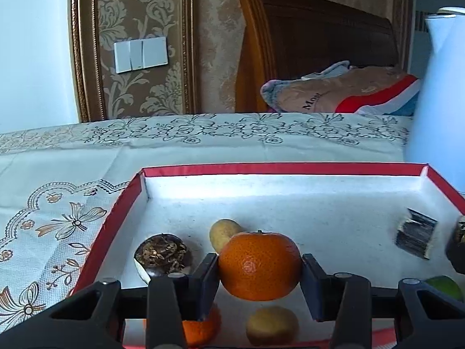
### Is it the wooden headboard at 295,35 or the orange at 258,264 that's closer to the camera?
the orange

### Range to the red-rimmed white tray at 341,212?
0.293 metres

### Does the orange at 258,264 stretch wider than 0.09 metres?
no

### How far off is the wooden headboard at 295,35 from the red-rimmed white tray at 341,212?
1.149 metres

